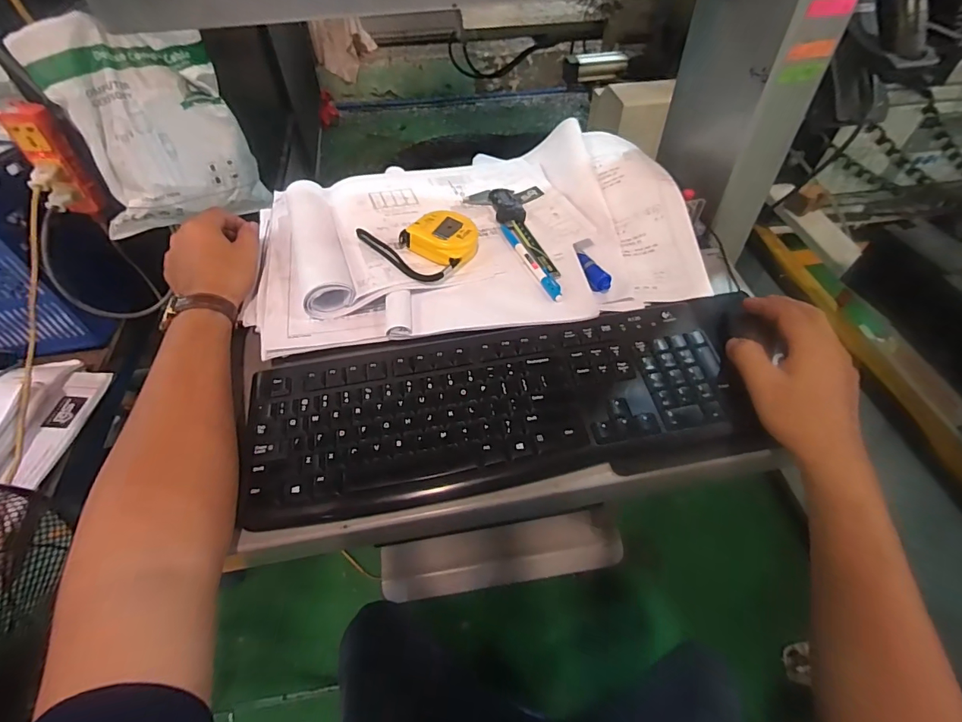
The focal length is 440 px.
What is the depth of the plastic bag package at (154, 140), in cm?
60.9
